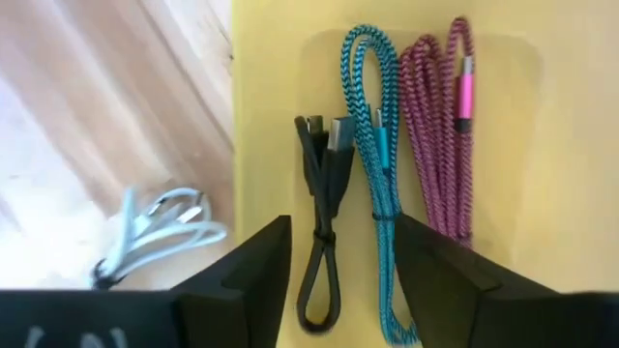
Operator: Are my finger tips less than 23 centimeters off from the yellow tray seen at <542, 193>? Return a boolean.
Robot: true
